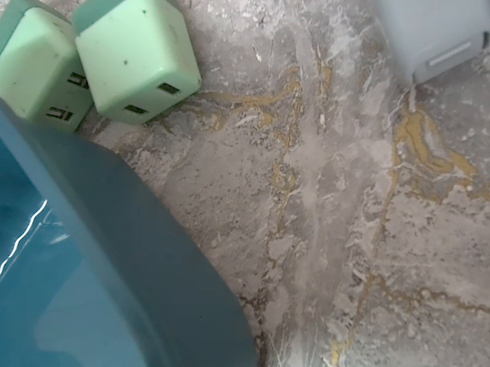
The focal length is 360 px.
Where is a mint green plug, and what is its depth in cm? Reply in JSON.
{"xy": [136, 51], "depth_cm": 13.6}
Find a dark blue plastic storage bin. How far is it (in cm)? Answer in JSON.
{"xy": [0, 271], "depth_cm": 19.1}
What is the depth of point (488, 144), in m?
0.116
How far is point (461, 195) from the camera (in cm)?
11.8
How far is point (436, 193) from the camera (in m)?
0.120
